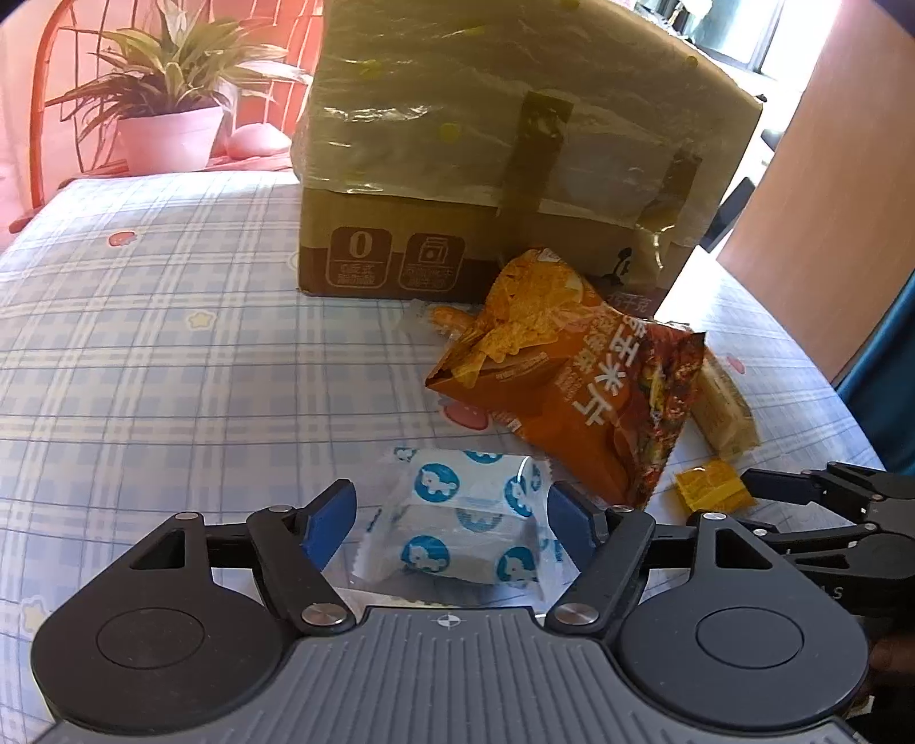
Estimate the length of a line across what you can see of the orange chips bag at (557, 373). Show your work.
True span ≈ 8.3 cm
Opposite edges: (522, 440), (599, 295)
Apparent span = √((599 − 522)² + (440 − 295)²) = 164 px
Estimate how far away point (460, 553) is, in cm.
13.0
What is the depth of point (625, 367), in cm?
19.2
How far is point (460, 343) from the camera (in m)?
0.202
